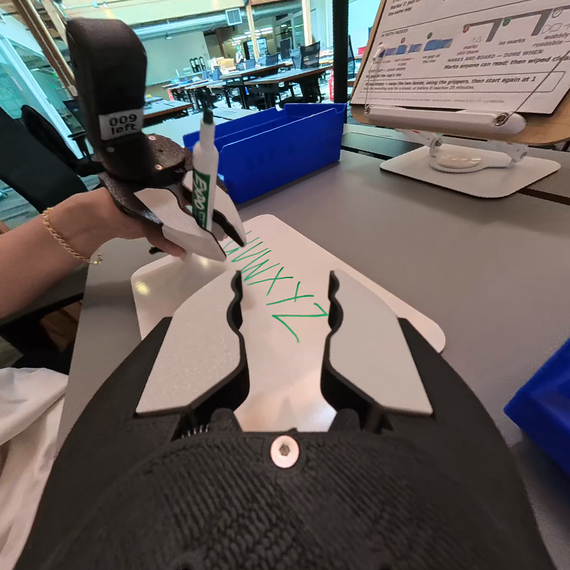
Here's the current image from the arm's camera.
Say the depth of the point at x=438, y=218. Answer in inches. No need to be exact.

13 in.

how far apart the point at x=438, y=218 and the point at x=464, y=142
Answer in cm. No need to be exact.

31 cm.

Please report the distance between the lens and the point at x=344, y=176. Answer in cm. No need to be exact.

47 cm.

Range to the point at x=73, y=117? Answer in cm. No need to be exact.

465 cm.

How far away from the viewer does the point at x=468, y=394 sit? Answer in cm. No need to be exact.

6 cm.

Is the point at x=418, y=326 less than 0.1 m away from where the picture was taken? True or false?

False.

